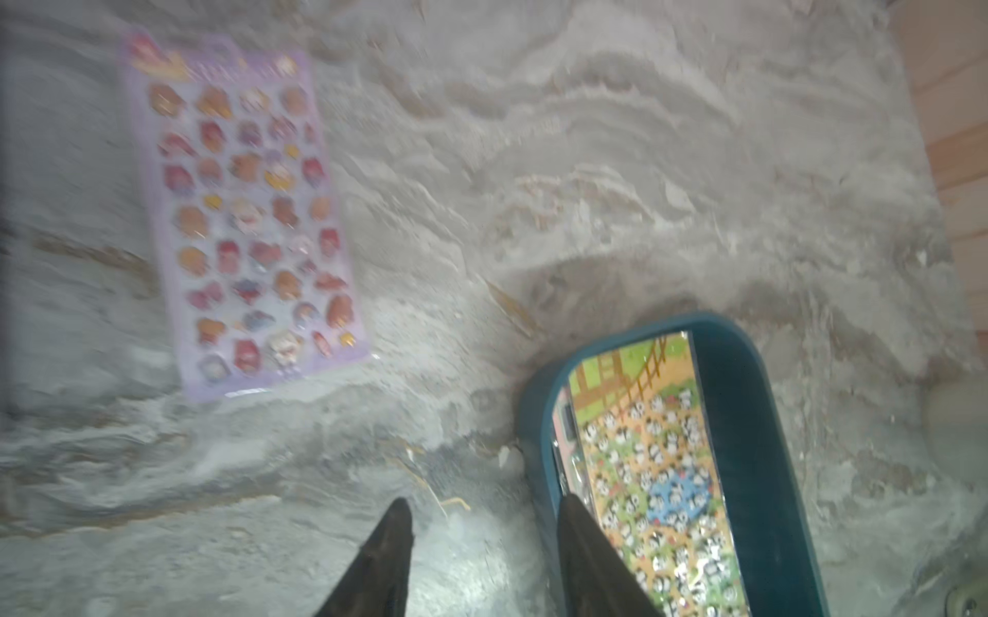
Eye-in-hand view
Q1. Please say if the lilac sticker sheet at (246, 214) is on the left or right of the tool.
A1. left

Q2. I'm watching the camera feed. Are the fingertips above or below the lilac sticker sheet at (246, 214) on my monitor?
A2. below

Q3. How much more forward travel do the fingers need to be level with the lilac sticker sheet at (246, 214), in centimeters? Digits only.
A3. 14

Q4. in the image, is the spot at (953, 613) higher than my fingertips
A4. no

